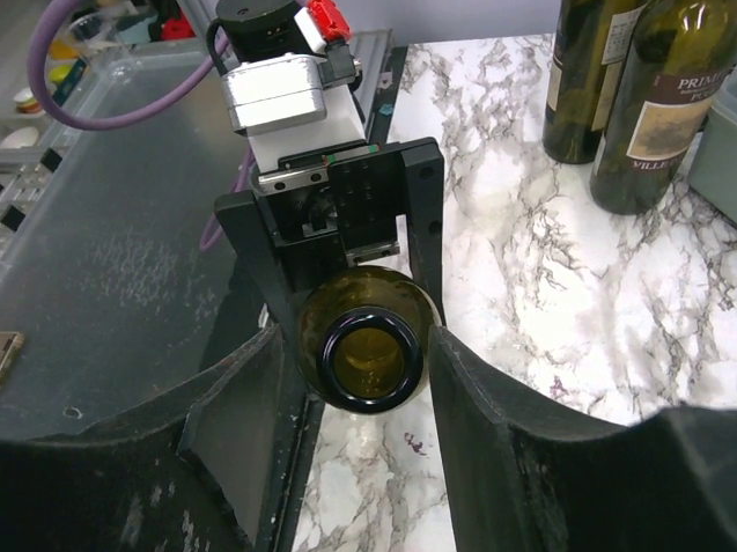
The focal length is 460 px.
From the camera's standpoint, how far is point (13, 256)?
0.644 meters

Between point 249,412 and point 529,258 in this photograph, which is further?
point 529,258

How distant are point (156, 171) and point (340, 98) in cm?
54.6

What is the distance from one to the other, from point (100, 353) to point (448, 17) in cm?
66.8

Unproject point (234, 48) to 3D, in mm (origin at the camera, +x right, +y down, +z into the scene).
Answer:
(-75, -127, 253)

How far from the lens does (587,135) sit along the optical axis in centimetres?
47.8

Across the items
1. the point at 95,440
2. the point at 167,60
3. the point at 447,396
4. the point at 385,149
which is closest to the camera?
the point at 95,440

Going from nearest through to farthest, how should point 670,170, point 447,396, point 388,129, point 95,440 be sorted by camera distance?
1. point 95,440
2. point 447,396
3. point 670,170
4. point 388,129

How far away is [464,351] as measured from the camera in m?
0.118

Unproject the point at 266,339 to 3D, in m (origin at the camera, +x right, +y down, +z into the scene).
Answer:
(-0.030, 0.019, 0.133)

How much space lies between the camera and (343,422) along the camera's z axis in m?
0.423

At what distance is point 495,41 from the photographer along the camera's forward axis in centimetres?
66.2

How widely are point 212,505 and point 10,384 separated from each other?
0.596m

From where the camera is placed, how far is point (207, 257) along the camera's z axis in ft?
1.842

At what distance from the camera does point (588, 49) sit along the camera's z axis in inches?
15.80

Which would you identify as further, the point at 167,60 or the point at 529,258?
the point at 167,60

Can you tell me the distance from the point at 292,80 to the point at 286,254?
114 millimetres

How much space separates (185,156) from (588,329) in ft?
1.924

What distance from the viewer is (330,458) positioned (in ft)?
1.341

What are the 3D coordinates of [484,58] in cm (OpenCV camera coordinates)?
(16.6, -31.2, 64.7)

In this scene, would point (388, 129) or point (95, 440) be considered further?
point (388, 129)

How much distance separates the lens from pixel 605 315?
0.421 metres

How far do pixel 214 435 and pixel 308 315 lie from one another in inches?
5.26
